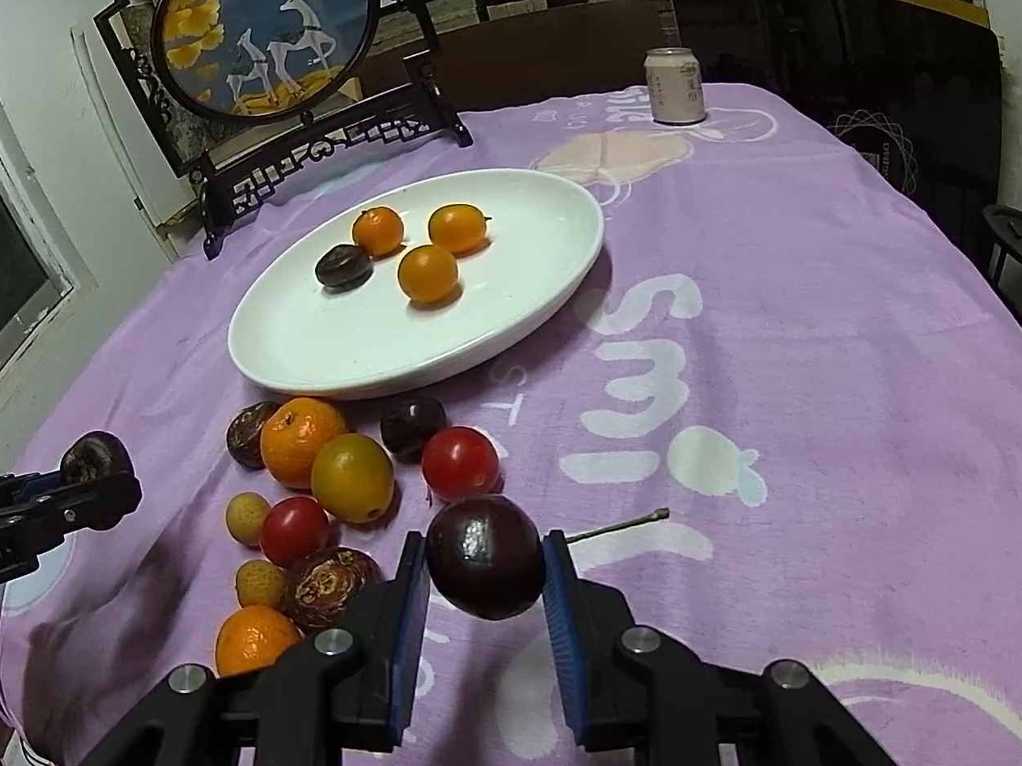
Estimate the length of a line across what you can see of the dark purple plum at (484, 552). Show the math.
Physical size ≈ 3.0 cm
Endpoints: (476, 495), (494, 620)
Size in the image = sqrt((494 - 476)^2 + (620 - 495)^2) = 126 px
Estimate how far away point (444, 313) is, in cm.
29.1
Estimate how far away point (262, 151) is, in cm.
56.4
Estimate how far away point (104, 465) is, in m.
0.173
